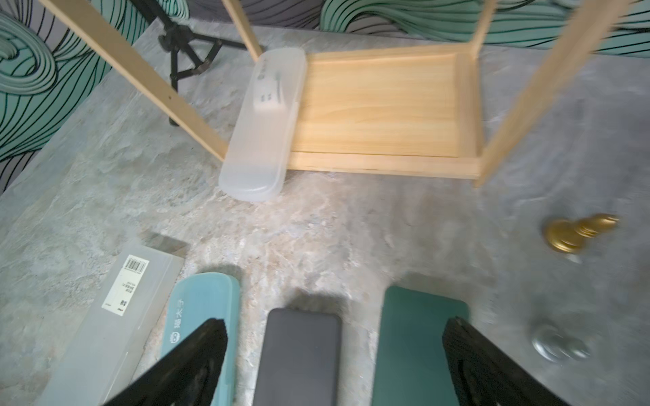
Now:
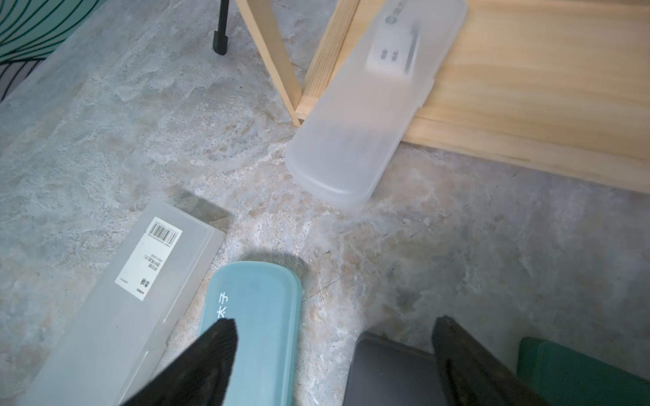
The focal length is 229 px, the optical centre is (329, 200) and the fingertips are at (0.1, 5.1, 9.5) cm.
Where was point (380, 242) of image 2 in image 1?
[293, 243]
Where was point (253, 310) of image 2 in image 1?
[204, 308]
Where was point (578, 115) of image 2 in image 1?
[407, 133]
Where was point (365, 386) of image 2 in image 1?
[273, 340]
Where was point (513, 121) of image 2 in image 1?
[368, 144]
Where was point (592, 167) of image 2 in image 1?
[417, 167]
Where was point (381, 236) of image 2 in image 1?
[293, 239]
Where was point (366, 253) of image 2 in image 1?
[283, 253]
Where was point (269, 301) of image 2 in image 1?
[214, 299]
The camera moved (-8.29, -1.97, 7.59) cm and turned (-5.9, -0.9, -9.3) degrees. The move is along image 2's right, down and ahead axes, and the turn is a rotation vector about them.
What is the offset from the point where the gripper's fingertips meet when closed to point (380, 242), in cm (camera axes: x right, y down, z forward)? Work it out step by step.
Same point in image 1: (293, 243)
Lens distortion: small
With the camera's turn undone = (293, 243) rotated by (5.9, 0.9, 9.3) degrees = (293, 213)
Disparity in x = 293 - 380 = -87 px
Pixels from centre = 293 - 329 = -36 px
Depth = (focal length × move right - pixels from centre × move ahead) / disparity = (229 × (-8.29) - (-36) × 7.59) / (-87) = (-1898.41 - (-273.24)) / (-87) = -1625.17 / (-87) = 18.7 cm
Right of the camera ≈ 4.2 cm
Down from the camera ≈ 3.1 cm
Offset = (right, down, depth) - fingertips = (4.2, 3.1, 18.7) - (0.1, 5.1, 9.5) = (4.1, -2.0, 9.2) cm
Is that point where the fingertips would close? no
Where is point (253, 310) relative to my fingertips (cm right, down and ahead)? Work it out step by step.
Same point in image 1: (204, 308)
Lens distortion: small
With the camera's turn undone = (204, 308) rotated by (5.9, 0.9, 9.3) degrees = (200, 260)
Disparity in x = 200 - 253 = -53 px
Pixels from centre = 200 - 329 = -129 px
Depth = (focal length × move right - pixels from centre × move ahead) / disparity = (229 × (-8.29) - (-129) × 7.59) / (-53) = (-1898.41 - (-979.11)) / (-53) = -919.3 / (-53) = 17.3 cm
Right of the camera ≈ -5.8 cm
Down from the camera ≈ 7.8 cm
Offset = (right, down, depth) - fingertips = (-5.8, 7.8, 17.3) - (0.1, 5.1, 9.5) = (-5.9, 2.7, 7.8) cm
Is that point where the fingertips would close? no
